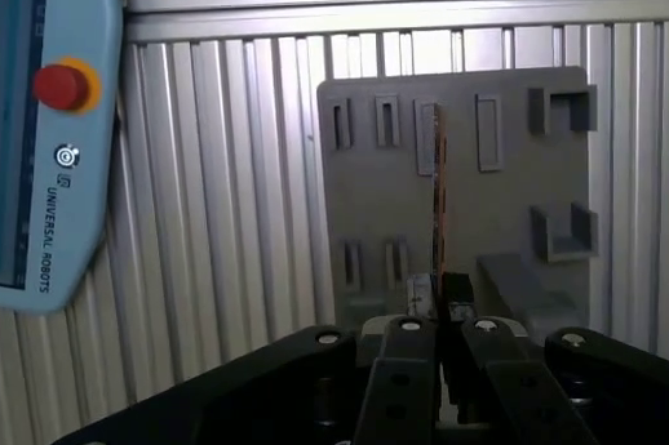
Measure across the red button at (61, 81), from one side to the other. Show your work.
True span ≈ 2.8 cm
Edge pixels: (61, 65), (61, 108)
Span in pixels = 108 - 65 = 43 px
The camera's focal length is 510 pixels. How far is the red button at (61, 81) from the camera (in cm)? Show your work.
Distance from the camera = focal length * true span / span in pixels = 510 * 2.8 / 43 = 33.2 cm
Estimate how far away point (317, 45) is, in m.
0.39
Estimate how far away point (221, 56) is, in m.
0.39
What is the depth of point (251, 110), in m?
0.39
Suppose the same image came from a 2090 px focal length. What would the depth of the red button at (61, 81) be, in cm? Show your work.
Distance from the camera = focal length * true span / span in pixels = 2090 * 2.8 / 43 = 136.1 cm
